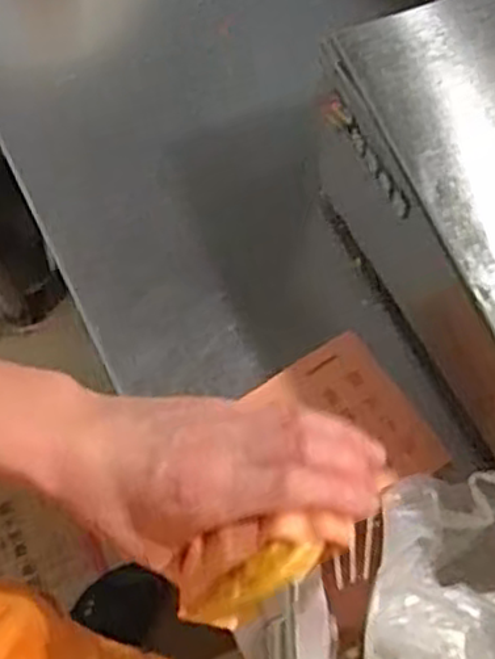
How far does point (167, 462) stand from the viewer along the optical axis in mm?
437

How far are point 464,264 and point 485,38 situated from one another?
166 millimetres

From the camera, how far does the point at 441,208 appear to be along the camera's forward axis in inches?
19.84

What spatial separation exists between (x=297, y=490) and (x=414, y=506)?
22.0 cm

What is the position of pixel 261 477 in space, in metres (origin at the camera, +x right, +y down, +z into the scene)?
(0.007, 0.070, 0.423)

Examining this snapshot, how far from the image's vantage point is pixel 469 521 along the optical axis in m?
0.620

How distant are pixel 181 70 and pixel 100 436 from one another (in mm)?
484

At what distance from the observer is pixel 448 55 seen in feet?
1.788

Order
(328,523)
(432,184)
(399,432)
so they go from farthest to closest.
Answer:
1. (399,432)
2. (432,184)
3. (328,523)

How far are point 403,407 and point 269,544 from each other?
0.258m

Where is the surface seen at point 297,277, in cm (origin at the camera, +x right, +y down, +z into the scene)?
(4.3, -4.4, 73.7)

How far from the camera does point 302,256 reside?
0.735 metres

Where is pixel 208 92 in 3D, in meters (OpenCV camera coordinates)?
(-0.037, -0.223, 0.801)

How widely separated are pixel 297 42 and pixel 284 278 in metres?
0.234

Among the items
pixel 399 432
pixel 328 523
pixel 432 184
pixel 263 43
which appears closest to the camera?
pixel 328 523

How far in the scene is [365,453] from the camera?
0.448 m

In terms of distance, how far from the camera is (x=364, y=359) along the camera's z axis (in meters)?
0.665

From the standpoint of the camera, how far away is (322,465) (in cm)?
42.2

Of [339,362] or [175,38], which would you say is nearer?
[339,362]

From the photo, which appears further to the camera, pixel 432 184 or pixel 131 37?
pixel 131 37

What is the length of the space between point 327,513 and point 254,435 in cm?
5.4

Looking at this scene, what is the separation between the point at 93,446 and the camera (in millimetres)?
441
